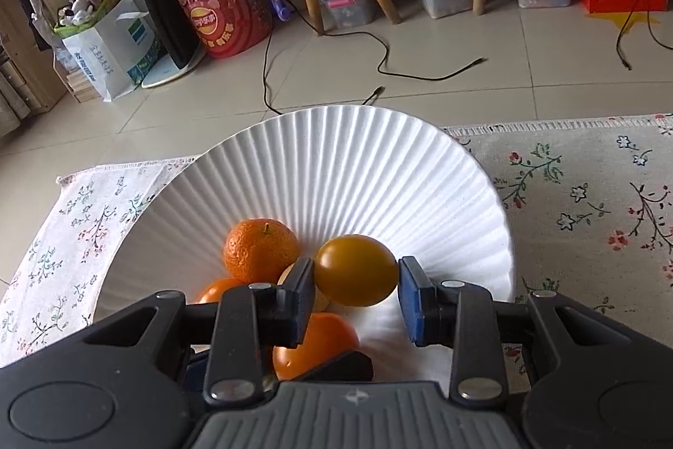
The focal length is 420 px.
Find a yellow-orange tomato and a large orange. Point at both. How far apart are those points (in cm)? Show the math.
Yellow-orange tomato: at (357, 271), depth ≈ 13.1 cm
Large orange: at (260, 248), depth ≈ 18.7 cm
Difference across the image ≈ 4.4 cm
Depth difference = 18.7 - 13.1 = 5.6 cm
Straight-line distance = sqrt(difference across the image^2 + depth difference^2) = sqrt(4.4^2 + 5.6^2) = 7.1 cm
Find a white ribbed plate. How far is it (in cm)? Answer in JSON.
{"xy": [338, 169], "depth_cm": 22.0}
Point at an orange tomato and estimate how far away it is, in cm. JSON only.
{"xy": [329, 334], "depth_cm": 14.2}
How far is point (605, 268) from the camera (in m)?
0.165
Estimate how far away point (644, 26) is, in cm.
76.3
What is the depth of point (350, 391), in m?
0.057
